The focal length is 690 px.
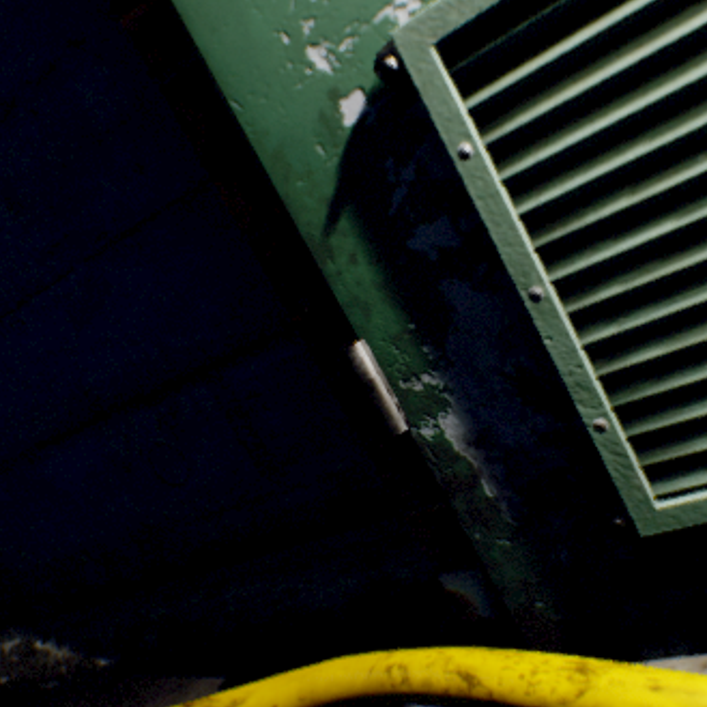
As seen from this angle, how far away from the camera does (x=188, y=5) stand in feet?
2.75

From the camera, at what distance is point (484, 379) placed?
2.76 ft

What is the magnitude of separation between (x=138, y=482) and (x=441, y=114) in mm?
1322

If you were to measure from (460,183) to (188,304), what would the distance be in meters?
0.84

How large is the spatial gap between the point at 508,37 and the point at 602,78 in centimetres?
10

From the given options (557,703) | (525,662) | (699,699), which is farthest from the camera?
(525,662)

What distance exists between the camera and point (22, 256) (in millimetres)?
1632

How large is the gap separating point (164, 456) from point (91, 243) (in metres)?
0.50

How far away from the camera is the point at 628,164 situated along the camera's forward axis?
25.6 inches

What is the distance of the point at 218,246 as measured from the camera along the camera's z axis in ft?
4.52

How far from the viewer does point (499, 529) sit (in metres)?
0.92

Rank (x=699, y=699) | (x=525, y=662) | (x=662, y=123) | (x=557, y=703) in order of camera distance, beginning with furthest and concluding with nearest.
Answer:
(x=525, y=662)
(x=557, y=703)
(x=699, y=699)
(x=662, y=123)

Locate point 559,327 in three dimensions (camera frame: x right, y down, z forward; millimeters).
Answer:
(233, -29, 741)

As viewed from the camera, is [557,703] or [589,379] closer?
[589,379]

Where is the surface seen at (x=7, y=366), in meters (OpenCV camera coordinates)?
(-0.82, 0.03, 1.80)

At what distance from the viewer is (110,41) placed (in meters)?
1.32

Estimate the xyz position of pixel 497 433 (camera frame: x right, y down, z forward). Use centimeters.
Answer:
(19, 10, 86)

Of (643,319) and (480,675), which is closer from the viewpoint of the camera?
(643,319)

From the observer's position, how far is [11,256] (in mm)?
1647

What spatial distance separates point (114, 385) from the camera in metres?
1.66

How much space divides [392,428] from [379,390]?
0.18ft

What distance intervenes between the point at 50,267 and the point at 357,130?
104cm
